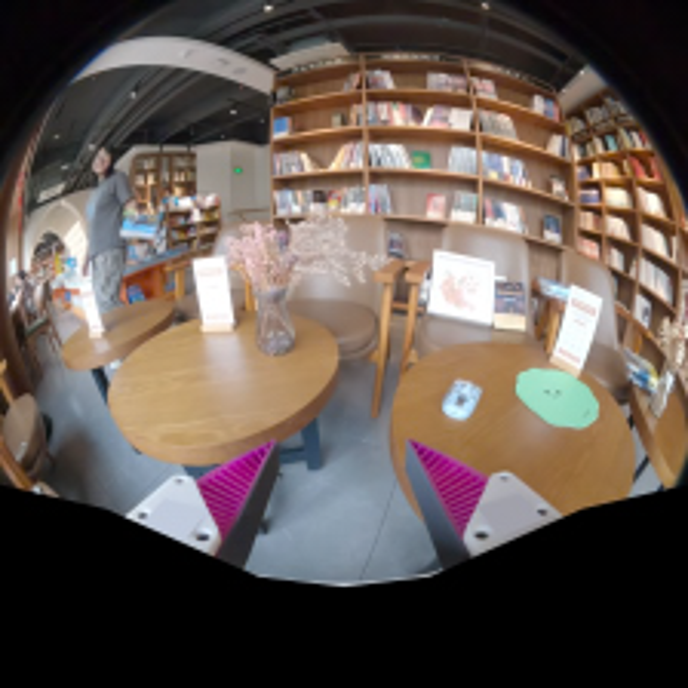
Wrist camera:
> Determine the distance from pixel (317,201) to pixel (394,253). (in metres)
The segment joining pixel (317,201) and pixel (394,253) has a length of 0.80 meters.
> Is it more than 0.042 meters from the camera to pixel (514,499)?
Yep
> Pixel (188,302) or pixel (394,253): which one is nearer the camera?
From the camera's viewpoint, the closer of pixel (188,302) and pixel (394,253) is pixel (188,302).
